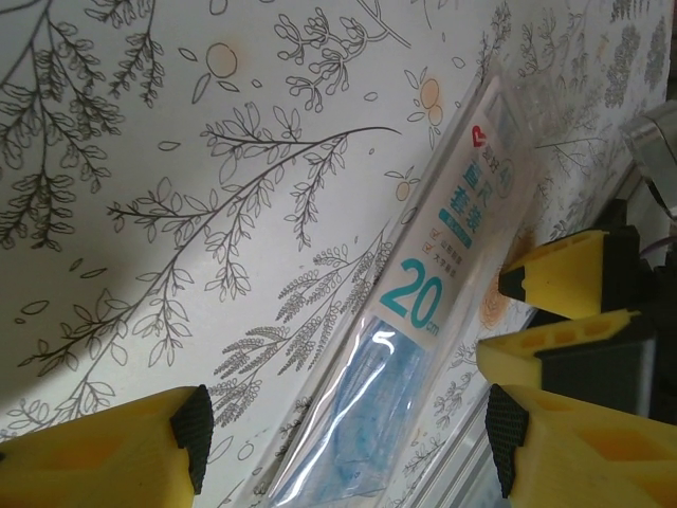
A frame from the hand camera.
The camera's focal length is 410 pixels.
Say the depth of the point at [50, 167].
9.2 cm
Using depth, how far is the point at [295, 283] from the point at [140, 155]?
6.5 cm
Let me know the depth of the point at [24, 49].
8.5 cm
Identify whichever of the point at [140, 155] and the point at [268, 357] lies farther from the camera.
The point at [268, 357]
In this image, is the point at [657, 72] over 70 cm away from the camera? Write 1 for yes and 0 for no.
0
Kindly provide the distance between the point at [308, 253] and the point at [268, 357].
3.9 cm
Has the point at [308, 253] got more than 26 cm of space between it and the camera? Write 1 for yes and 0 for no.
0
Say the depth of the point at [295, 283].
14.7 cm
